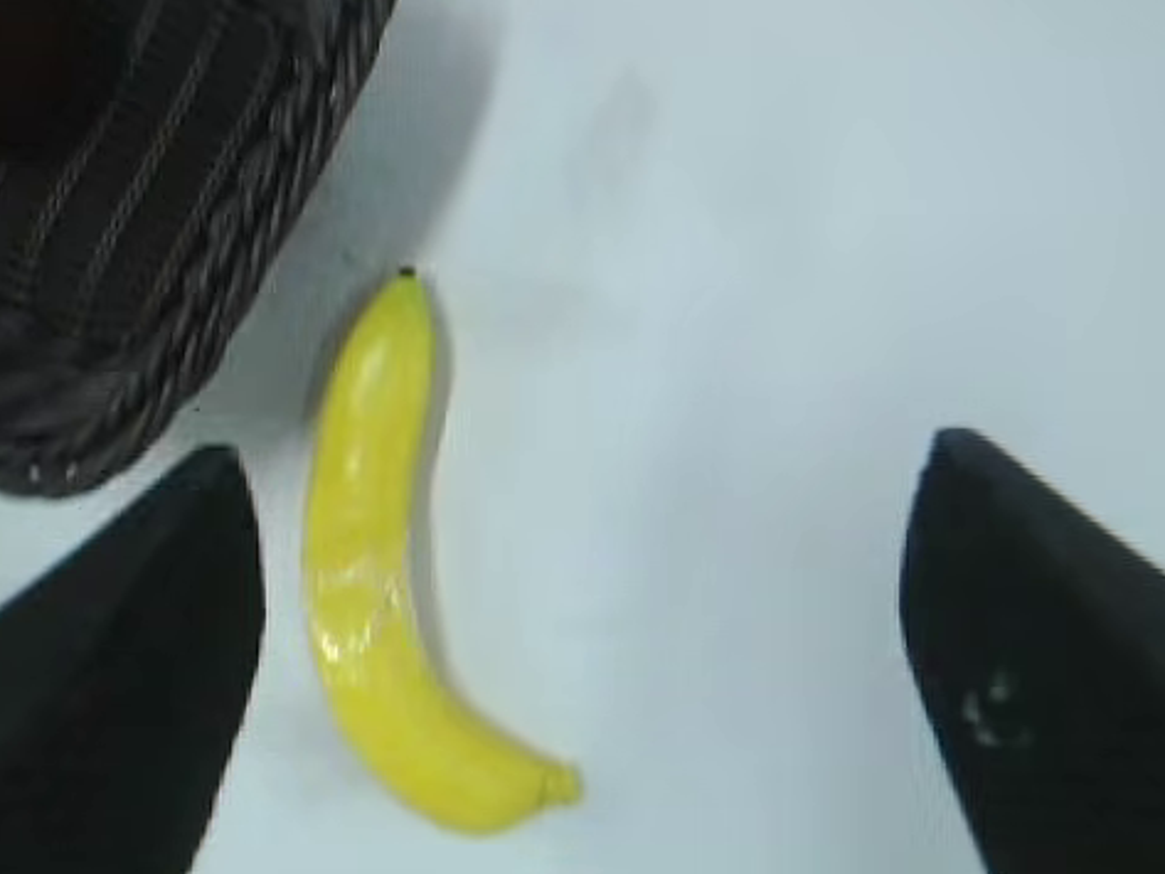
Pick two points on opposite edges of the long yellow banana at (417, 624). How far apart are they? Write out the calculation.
Actual size: about 15.6 cm
Edge pixels: (336, 361), (483, 834)
Size in the image = sqrt((483 - 336)^2 + (834 - 361)^2) = 495 px
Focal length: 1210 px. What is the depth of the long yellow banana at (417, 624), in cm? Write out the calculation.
Depth = focal length * actual size / size in the image = 1210 * 15.6 / 495 = 38.1 cm
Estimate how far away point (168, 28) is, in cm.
40.3
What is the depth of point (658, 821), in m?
0.403
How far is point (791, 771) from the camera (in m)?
0.406
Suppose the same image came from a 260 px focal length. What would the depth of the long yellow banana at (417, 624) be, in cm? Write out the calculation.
Depth = focal length * actual size / size in the image = 260 * 15.6 / 495 = 8.2 cm
